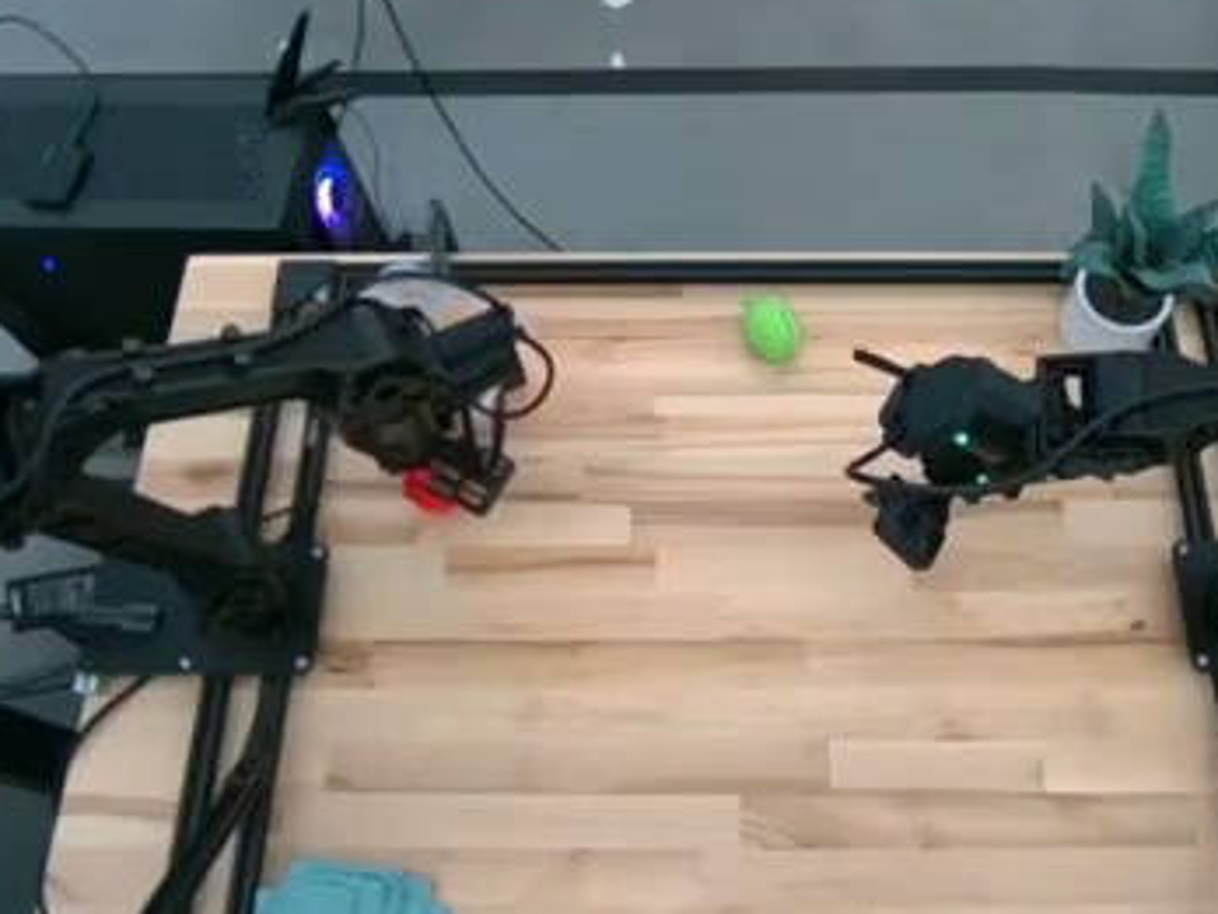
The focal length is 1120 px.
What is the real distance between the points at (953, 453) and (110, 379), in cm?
56.6
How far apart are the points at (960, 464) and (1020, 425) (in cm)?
9.1
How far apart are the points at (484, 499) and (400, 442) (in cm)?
8.7
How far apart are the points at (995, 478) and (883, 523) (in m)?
0.088
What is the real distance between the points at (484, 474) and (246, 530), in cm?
20.2
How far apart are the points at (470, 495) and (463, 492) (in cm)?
0.7
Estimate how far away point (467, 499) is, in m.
0.936
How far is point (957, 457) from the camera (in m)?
0.825
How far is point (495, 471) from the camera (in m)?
0.946
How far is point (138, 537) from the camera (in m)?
0.810
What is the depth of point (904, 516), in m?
0.828
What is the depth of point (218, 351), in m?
0.734
